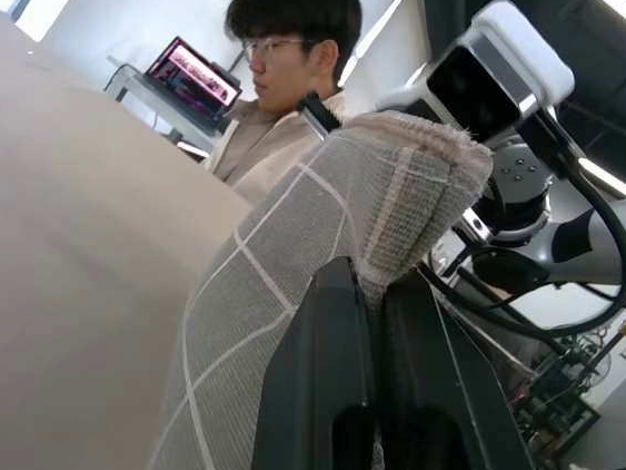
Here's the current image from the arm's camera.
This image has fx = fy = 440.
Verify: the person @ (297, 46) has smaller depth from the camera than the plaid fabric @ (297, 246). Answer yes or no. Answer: No.
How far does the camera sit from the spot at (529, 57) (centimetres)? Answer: 16.2
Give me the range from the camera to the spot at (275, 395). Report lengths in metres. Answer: 0.062
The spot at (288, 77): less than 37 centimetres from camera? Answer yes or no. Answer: No.
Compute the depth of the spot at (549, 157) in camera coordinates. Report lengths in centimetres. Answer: 17.7
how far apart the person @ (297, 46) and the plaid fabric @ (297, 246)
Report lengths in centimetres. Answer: 78.8
